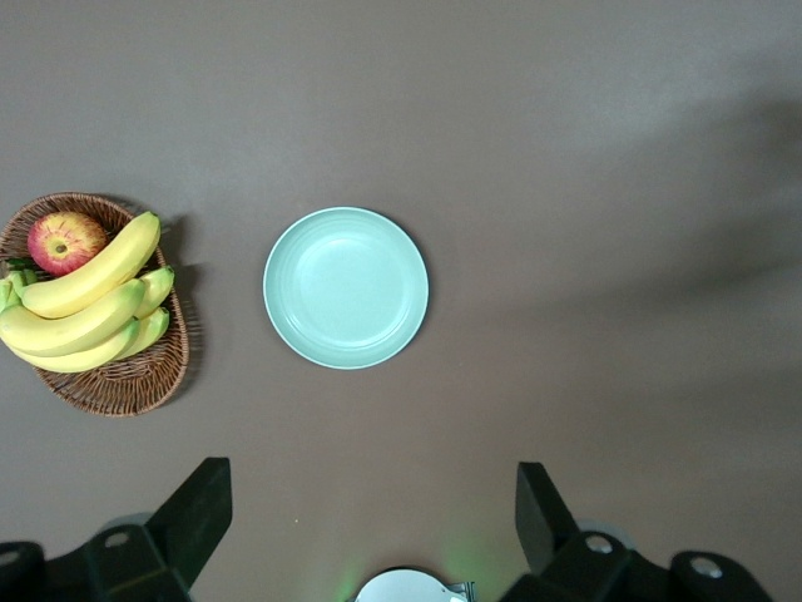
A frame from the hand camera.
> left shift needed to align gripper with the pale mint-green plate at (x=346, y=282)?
Yes.
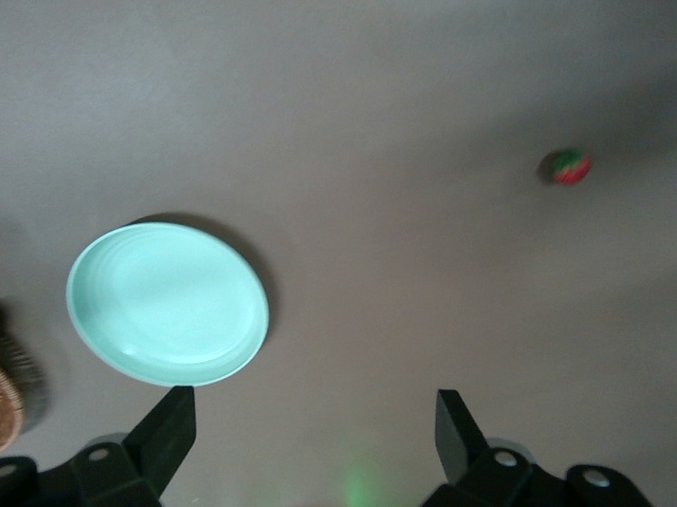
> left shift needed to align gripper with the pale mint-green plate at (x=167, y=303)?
Yes.
